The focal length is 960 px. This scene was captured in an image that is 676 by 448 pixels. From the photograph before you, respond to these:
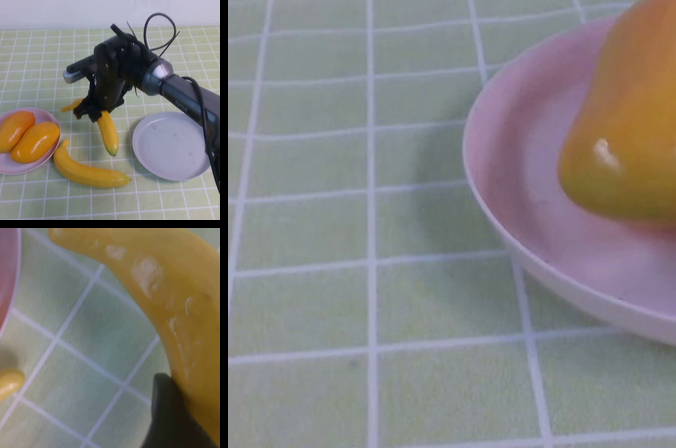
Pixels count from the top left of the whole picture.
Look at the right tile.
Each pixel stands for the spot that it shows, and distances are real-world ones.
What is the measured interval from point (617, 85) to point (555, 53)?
0.261 ft

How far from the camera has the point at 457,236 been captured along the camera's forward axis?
32.5 centimetres

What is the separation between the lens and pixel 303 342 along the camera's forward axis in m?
0.291

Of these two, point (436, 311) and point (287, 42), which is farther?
point (287, 42)

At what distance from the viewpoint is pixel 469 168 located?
1.046 feet

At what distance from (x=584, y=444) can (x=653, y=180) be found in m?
0.082

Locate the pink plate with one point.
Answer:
(667, 304)

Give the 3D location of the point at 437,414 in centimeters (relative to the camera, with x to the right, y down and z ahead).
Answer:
(-0.4, 5.3, 26.6)

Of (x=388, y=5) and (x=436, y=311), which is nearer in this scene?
(x=436, y=311)

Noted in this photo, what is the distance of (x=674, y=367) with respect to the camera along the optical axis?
0.274 m

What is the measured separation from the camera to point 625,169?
0.948ft

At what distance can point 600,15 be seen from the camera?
0.439 m

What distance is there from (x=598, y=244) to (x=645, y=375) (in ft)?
0.178

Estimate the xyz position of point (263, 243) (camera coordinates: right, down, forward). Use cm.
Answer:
(-6.5, 0.7, 32.9)

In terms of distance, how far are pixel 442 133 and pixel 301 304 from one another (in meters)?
0.103

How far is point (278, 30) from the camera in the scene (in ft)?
1.466

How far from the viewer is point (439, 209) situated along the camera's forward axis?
33.8 cm

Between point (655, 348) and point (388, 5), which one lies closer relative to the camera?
point (655, 348)
